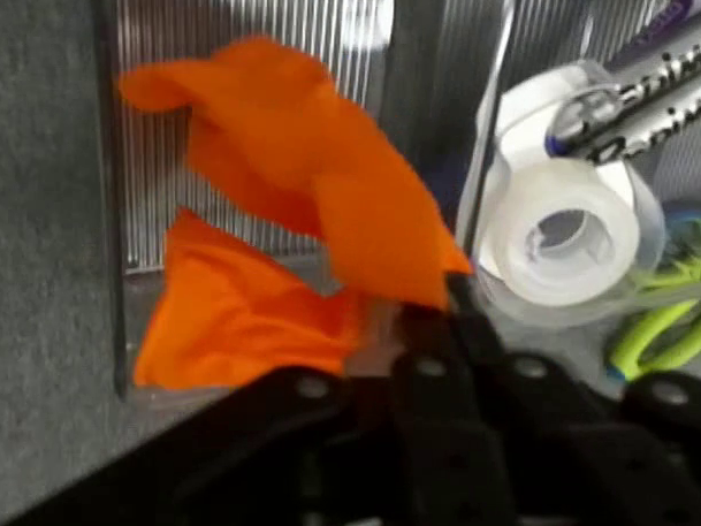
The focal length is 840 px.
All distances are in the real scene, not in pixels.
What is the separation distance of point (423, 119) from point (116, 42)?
0.106 m

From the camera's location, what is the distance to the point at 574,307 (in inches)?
11.33

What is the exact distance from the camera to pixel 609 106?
262mm

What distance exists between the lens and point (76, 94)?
24.0cm

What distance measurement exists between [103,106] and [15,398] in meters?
0.114

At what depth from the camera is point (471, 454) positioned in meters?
0.101

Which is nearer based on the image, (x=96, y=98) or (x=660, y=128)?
(x=96, y=98)

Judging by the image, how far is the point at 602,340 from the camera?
0.401m

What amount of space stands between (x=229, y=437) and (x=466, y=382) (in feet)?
0.125

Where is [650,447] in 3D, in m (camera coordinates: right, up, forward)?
(0.036, -0.022, 0.104)

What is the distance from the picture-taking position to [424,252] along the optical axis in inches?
6.17

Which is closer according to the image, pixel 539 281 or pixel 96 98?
pixel 96 98

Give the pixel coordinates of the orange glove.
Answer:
(341, 180)

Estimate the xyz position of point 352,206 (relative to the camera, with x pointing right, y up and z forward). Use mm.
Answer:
(0, 11, 158)

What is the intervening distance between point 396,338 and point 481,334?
1.5 centimetres

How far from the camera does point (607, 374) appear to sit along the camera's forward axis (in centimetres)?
41.2

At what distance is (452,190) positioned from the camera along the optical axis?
0.304 metres

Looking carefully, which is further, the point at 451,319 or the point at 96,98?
the point at 96,98
